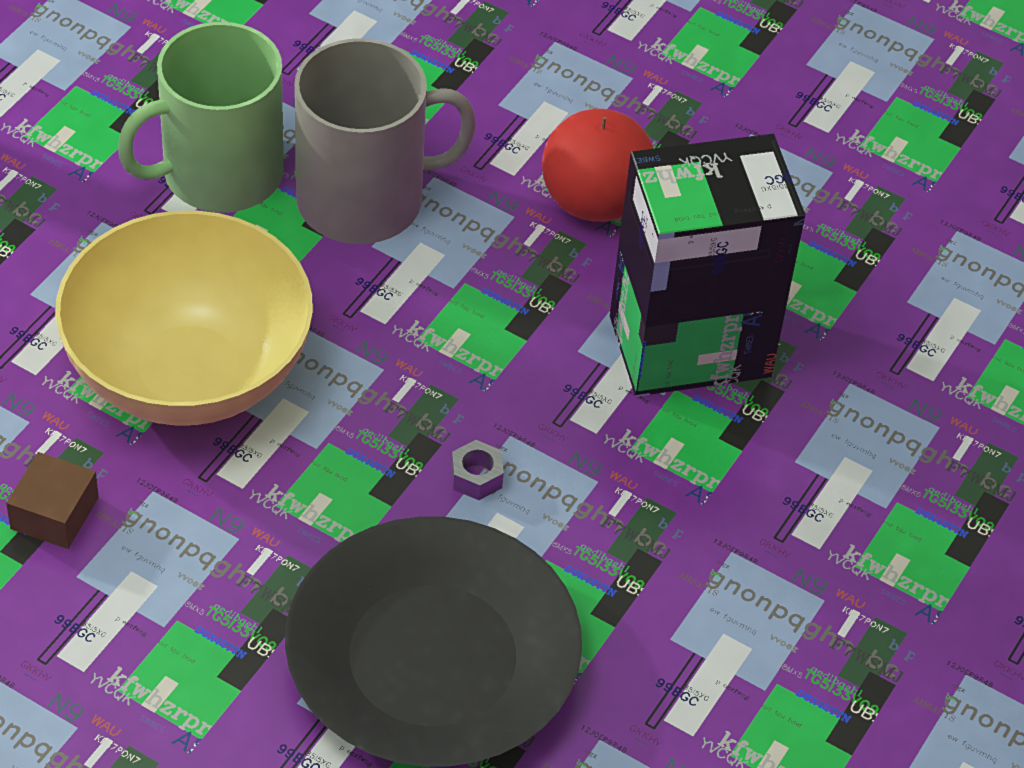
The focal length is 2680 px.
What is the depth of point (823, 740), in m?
1.638
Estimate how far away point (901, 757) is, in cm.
163.4
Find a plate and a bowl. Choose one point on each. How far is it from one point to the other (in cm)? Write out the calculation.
Plate: at (433, 641), depth ≈ 166.3 cm
Bowl: at (184, 316), depth ≈ 181.3 cm
Gap in the image plane ≈ 26.9 cm
Depth gap = 181.3 - 166.3 = 15.0 cm
Distance = sqrt(gap in the image plane^2 + depth gap^2) = sqrt(26.9^2 + 15.0^2) = 30.8 cm
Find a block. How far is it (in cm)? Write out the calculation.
Location: (52, 500)
Edge pixels: (39, 538), (65, 461)
Apparent span = sqrt((65 - 39)^2 + (538 - 461)^2) = 81 px
True span ≈ 5.1 cm
Depth = focal length * true span / apparent span = 2680 * 5.1 / 81 = 168.7 cm
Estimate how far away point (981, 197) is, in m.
1.930
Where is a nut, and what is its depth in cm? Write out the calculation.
Location: (480, 458)
Edge pixels: (475, 440), (479, 499)
Apparent span = sqrt((479 - 475)^2 + (499 - 440)^2) = 59 px
True span ≈ 4.0 cm
Depth = focal length * true span / apparent span = 2680 * 4.0 / 59 = 181.7 cm
